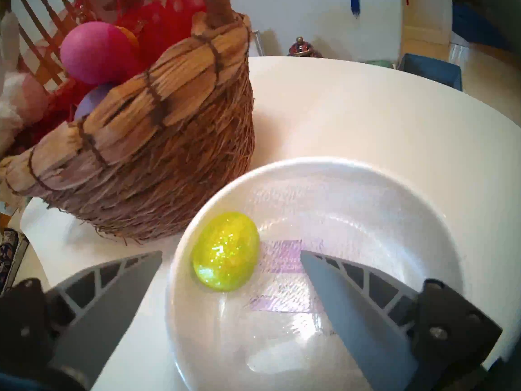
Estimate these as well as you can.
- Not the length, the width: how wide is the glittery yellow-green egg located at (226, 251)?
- 3.5 centimetres
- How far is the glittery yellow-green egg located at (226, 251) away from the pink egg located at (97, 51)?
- 13.4 centimetres
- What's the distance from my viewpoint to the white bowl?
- 10.9 centimetres
